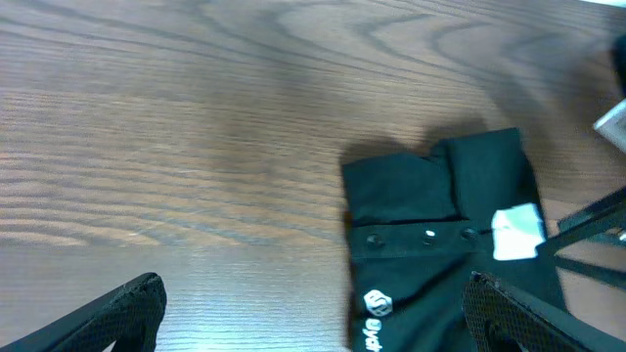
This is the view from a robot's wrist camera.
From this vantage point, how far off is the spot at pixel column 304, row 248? The camera sees the spot at pixel column 304, row 248 at a depth of 31.2 cm.
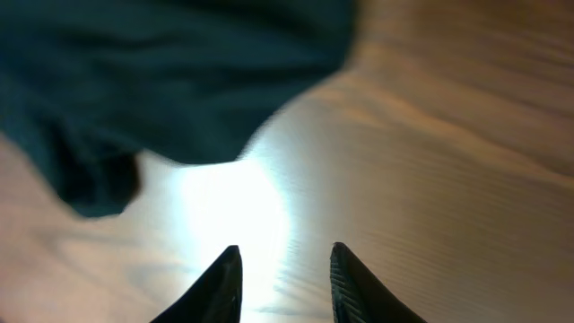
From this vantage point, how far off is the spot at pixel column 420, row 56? The camera sees the spot at pixel column 420, row 56 at a depth of 19.1 cm.
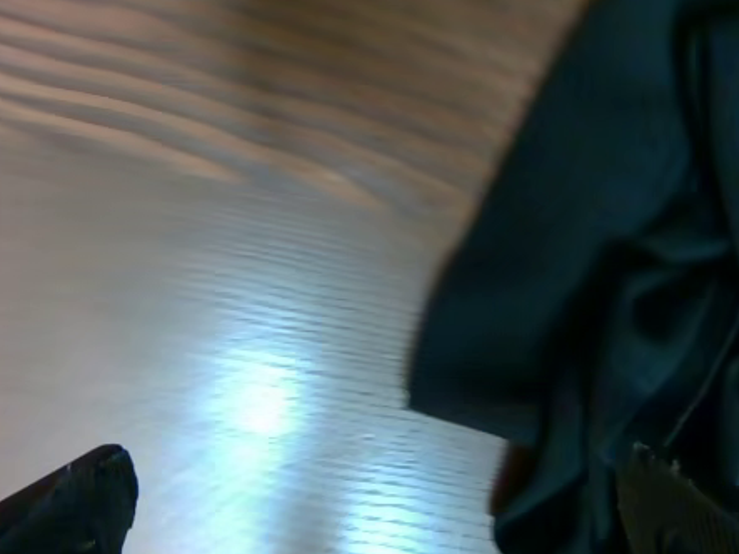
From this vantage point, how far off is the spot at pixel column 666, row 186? The camera sees the spot at pixel column 666, row 186 at a depth of 22.3 cm.
